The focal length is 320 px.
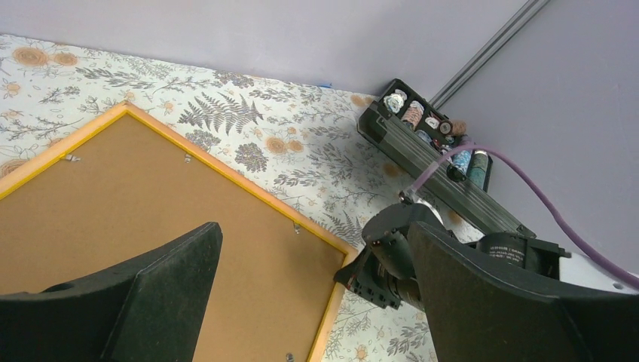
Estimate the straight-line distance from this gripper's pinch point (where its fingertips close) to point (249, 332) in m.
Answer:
0.321

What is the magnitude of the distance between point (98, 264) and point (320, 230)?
12.10 inches

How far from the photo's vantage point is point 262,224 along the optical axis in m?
0.497

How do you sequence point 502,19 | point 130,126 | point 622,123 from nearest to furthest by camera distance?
point 130,126 < point 622,123 < point 502,19

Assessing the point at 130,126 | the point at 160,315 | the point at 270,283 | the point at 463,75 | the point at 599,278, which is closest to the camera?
the point at 160,315

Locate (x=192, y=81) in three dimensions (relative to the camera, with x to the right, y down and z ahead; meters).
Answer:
(-0.236, -0.189, 0.591)

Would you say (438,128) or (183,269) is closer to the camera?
(183,269)

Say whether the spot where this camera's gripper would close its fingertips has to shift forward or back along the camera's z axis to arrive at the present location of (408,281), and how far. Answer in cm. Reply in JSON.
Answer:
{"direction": "forward", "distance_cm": 18.9}

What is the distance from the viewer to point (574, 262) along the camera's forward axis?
0.877 feet

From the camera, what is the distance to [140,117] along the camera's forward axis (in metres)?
0.496

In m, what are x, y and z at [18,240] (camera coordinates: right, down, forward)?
(-0.336, 0.062, 0.356)

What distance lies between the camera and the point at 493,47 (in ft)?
2.631

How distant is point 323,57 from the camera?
0.698 meters

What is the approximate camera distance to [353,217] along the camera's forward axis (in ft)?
1.944

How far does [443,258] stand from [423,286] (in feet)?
0.090

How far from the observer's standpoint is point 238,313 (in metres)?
0.414

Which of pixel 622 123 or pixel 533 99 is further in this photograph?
pixel 533 99

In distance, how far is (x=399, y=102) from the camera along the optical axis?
2.539 ft

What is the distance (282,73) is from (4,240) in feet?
1.745

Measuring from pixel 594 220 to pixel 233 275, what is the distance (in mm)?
729

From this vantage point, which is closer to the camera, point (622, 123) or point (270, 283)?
point (270, 283)

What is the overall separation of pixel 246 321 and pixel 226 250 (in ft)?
0.323

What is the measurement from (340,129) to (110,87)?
0.429 m

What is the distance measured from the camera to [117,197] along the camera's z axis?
0.425 metres

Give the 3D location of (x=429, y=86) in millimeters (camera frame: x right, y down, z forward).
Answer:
(302, -272, 896)

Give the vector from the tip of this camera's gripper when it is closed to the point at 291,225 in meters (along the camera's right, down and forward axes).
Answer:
(-0.046, 0.047, 0.370)

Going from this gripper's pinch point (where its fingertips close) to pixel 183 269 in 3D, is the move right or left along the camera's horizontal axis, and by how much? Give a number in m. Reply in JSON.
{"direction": "left", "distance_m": 0.043}
